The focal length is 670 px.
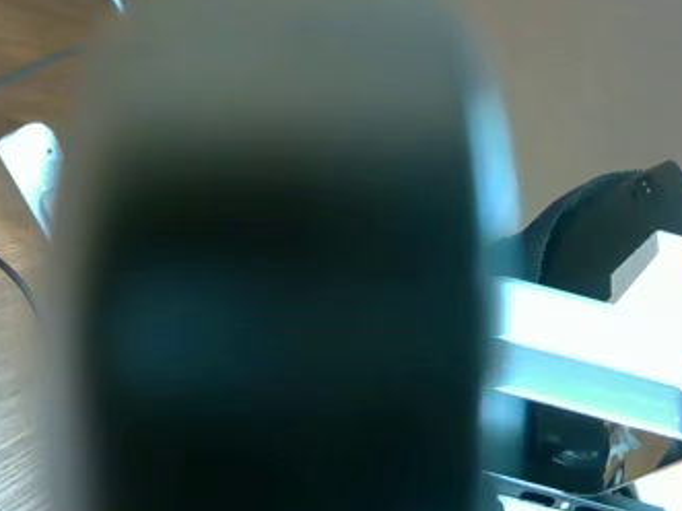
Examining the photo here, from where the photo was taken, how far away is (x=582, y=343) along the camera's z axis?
0.117 m

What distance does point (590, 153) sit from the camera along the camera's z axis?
84.0cm

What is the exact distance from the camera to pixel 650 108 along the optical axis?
0.812 meters

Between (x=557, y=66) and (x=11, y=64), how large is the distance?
1.997ft

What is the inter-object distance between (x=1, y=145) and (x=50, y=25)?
7.60 inches

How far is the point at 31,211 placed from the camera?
564mm

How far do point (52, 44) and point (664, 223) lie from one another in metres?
0.643

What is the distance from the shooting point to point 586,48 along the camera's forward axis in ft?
2.672

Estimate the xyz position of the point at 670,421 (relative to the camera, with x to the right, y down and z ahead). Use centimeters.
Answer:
(5.6, 2.8, 11.7)

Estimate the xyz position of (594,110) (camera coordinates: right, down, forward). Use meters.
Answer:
(0.300, -0.173, 0.828)

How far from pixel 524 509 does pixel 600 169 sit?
2.456ft

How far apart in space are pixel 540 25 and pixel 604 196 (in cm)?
66.8

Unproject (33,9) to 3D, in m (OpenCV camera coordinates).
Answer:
(-0.312, -0.250, 0.660)

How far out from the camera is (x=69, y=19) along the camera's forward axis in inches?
28.01

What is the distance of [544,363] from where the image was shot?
0.382 ft

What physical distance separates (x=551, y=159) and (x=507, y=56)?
13.7 cm

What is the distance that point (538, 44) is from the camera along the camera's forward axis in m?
0.827

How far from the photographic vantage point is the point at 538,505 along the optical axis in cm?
16.6
